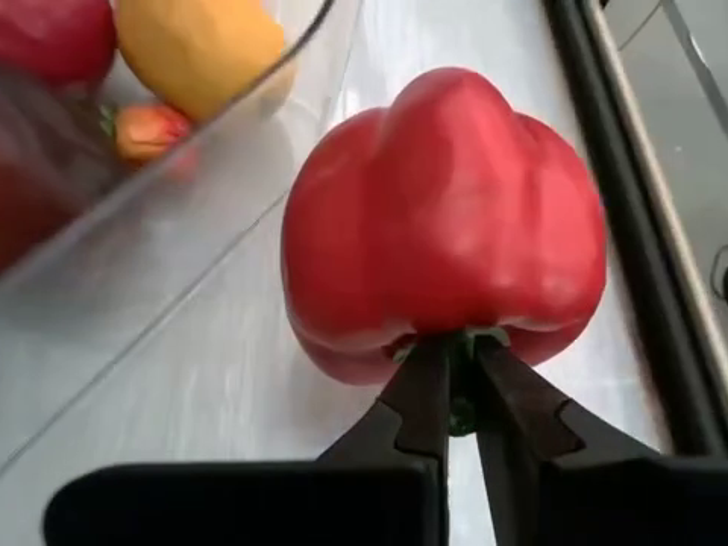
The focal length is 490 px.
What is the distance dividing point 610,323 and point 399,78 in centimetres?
16.7

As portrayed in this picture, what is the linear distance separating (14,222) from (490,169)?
12.9cm

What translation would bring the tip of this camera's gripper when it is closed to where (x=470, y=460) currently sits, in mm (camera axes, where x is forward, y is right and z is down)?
(76, 20, 52)

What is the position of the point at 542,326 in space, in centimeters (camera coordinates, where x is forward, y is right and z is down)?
(10.8, 4.0, 1.2)

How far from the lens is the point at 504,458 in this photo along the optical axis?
0.235 feet

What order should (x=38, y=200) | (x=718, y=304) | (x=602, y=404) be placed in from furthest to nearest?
(x=718, y=304), (x=602, y=404), (x=38, y=200)

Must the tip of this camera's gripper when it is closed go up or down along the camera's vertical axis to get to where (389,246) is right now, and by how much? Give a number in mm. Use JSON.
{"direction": "up", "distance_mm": 25}

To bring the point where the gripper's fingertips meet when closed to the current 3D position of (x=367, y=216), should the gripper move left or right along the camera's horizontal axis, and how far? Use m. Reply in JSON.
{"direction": "left", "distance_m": 0.020}

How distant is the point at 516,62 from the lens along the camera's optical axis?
287mm

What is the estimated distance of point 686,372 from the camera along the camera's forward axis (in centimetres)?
20.0

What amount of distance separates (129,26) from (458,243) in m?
0.159

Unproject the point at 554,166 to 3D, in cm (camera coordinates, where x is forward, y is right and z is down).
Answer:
(11.5, 4.6, -2.6)

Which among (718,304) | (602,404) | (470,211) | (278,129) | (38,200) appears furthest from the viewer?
(718,304)

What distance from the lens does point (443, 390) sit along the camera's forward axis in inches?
3.03

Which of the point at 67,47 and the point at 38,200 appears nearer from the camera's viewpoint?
the point at 38,200

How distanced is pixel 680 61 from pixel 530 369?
7.275 ft

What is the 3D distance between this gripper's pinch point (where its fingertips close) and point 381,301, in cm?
2.1

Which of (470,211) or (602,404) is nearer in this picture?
(470,211)

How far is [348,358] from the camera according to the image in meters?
0.128

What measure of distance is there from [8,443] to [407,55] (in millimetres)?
249

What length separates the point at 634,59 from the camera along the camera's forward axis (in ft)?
5.663

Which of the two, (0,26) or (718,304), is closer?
(0,26)

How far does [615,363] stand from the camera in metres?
0.208

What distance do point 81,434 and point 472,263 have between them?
14.7 cm

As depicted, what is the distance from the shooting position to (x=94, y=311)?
0.624 ft

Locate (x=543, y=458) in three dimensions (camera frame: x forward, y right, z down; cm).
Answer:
(5.7, 2.2, 2.2)

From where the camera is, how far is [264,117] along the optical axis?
0.786 feet
